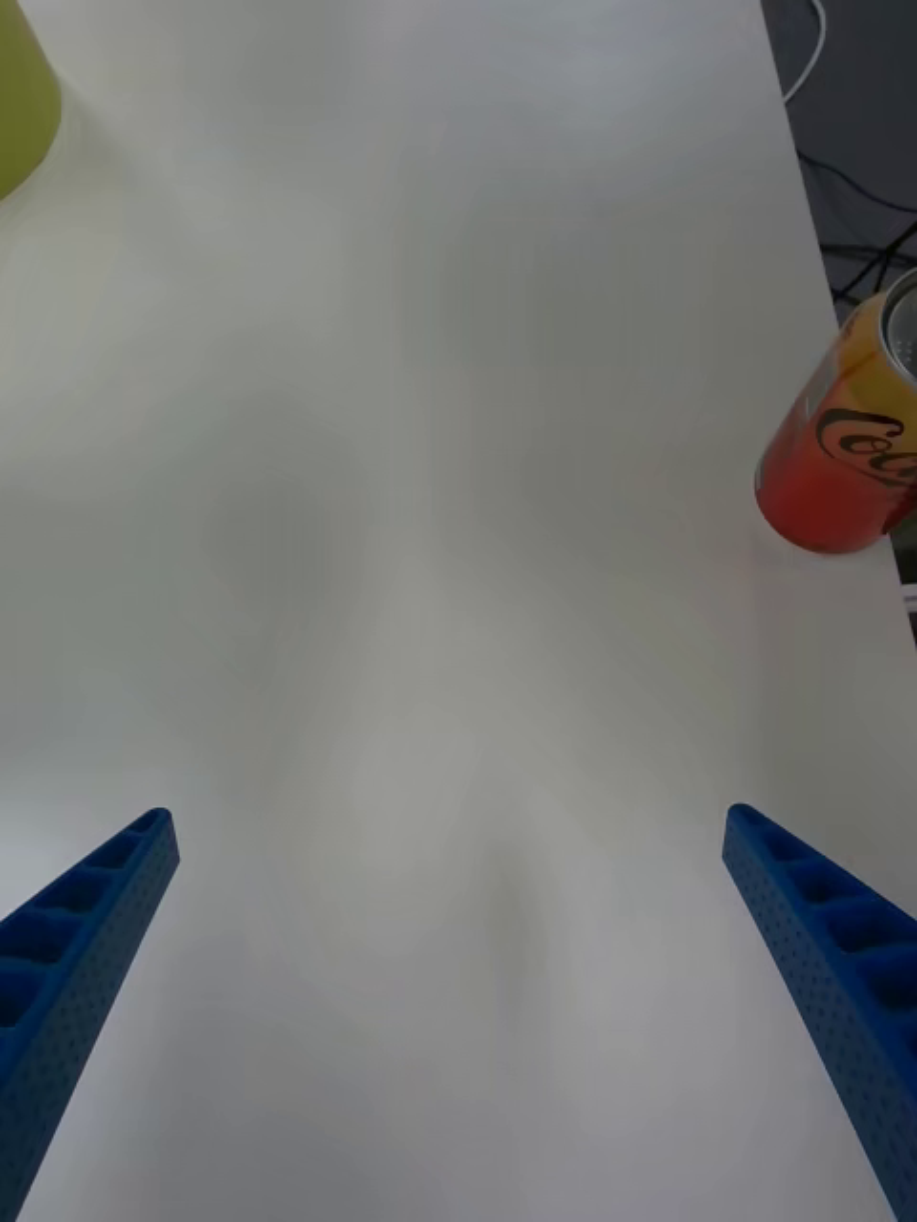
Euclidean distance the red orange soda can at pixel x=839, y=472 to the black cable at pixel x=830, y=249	1246 mm.
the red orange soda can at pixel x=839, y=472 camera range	281 mm.
